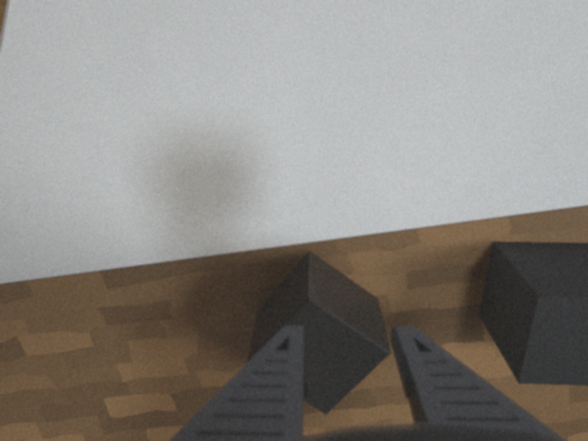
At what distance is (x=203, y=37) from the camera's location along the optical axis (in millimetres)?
136

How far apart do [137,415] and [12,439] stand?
0.193ft

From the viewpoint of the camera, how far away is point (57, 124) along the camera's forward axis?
0.484 ft

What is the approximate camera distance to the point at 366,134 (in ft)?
0.476

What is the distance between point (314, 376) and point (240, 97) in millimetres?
88

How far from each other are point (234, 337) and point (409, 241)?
2.92 inches

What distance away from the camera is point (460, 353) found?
6.82 inches

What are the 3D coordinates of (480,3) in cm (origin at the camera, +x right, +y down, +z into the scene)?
(5.2, -6.1, 13.0)

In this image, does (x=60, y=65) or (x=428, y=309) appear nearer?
(x=60, y=65)

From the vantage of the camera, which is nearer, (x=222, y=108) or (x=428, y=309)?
(x=222, y=108)

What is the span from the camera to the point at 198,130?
0.147 m

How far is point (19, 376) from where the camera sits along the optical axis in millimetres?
186

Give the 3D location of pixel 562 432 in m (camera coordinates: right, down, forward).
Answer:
(0.108, 0.085, 0.186)

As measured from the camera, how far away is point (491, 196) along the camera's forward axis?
0.151 metres

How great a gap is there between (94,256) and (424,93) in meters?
0.125

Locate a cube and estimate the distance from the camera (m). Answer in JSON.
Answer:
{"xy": [332, 328], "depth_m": 0.134}

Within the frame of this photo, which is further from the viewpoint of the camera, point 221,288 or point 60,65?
point 221,288

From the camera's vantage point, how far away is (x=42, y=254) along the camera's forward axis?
0.544 feet
